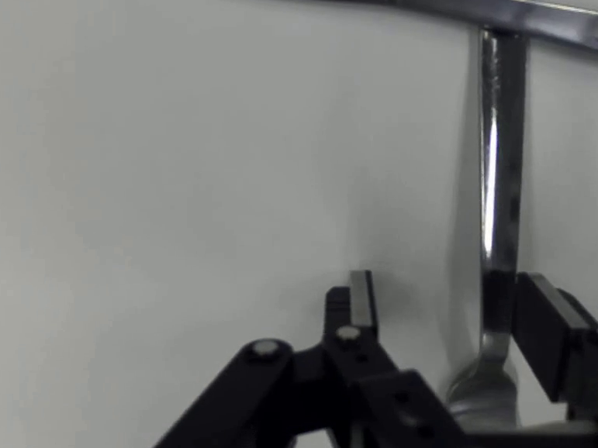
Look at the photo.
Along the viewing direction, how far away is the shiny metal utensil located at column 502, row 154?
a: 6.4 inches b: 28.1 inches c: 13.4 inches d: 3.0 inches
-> a
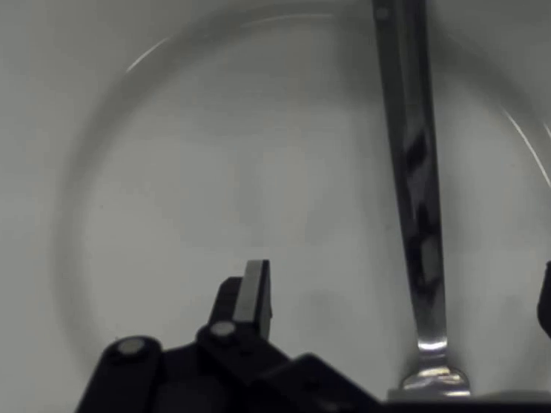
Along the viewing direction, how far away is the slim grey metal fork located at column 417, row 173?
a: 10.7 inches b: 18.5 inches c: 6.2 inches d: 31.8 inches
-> c
